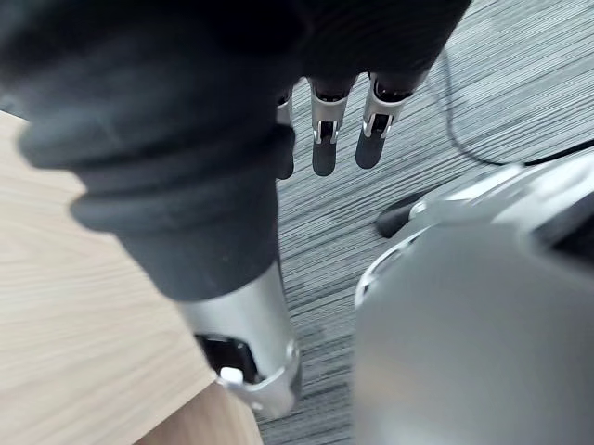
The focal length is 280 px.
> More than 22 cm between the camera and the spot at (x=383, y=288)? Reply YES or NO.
NO
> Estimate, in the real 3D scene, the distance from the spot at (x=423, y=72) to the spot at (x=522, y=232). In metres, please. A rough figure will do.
~0.06 m
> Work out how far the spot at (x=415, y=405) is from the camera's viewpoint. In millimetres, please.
~67 mm
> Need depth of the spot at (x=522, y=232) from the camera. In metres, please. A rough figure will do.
~0.09 m
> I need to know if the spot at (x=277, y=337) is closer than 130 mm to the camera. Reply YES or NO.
YES
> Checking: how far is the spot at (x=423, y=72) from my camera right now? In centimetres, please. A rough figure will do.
~9 cm
